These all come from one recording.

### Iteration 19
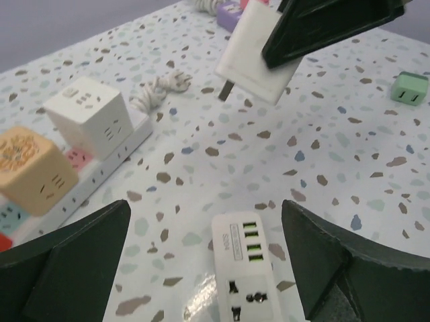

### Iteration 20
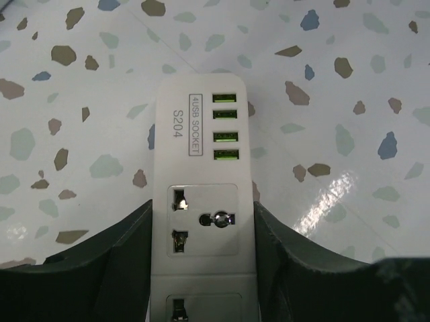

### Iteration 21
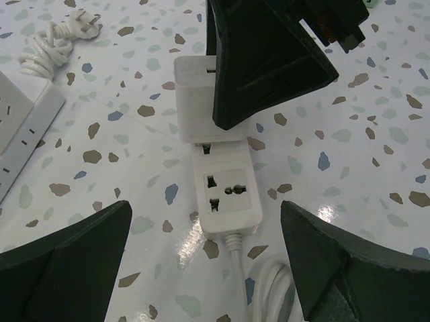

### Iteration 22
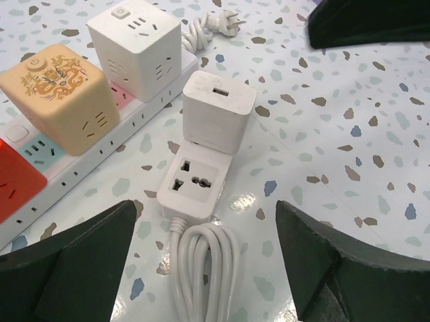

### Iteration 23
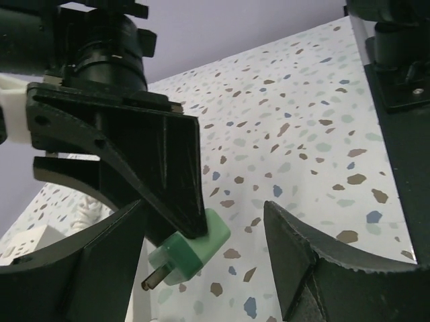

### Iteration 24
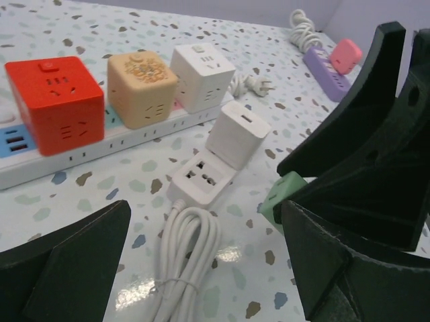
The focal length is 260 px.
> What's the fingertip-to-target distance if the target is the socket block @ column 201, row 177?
13.2 cm.
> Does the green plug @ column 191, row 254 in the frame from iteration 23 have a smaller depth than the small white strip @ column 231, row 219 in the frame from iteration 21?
Yes.
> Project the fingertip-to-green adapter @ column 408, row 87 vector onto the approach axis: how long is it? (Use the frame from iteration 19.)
26.0 cm.
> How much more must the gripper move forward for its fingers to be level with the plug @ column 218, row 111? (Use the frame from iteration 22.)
7.7 cm.
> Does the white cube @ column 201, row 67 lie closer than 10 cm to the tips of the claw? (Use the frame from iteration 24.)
No.
